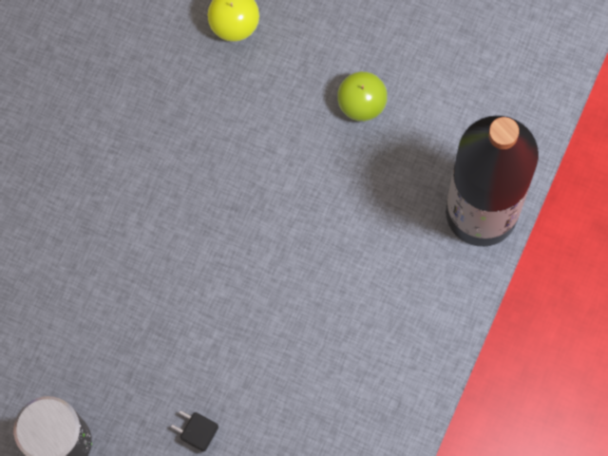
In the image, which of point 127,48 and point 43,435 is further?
point 127,48

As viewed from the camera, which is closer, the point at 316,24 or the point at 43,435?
the point at 43,435

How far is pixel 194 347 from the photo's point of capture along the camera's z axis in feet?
6.960

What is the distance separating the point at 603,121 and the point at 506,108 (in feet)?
2.505

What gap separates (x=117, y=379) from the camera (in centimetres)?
211.3

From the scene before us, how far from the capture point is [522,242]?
214.7 cm

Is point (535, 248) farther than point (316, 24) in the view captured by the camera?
Yes

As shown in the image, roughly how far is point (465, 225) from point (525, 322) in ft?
2.554

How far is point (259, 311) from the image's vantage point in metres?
2.131

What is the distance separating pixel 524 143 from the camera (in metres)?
1.900

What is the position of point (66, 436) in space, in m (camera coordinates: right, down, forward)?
(-0.264, 0.233, 1.986)

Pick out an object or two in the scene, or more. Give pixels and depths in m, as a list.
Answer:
- charger [198,430]: 2.080 m
- can [51,429]: 1.988 m

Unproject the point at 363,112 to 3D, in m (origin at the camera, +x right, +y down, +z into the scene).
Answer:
(0.072, -0.139, 2.149)

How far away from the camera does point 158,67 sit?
2.215m

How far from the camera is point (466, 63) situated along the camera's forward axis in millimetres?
2208

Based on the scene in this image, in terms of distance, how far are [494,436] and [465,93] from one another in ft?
2.530

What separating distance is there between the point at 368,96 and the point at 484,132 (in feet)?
0.914

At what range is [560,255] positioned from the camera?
2.858 meters
